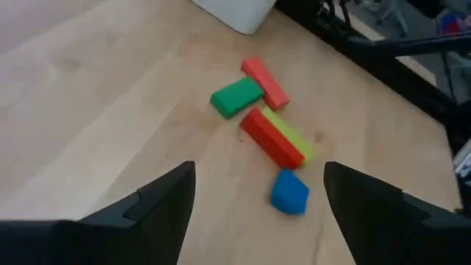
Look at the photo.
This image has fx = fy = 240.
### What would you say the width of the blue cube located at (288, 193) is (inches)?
It's about 1.5 inches across.

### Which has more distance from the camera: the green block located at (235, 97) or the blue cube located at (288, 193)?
My answer is the green block.

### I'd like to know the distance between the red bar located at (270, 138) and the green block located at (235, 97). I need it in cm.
I'd say 6.1 centimeters.

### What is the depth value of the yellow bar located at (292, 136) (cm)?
About 26.5 centimeters.

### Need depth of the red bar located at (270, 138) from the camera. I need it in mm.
Looks like 248 millimeters.

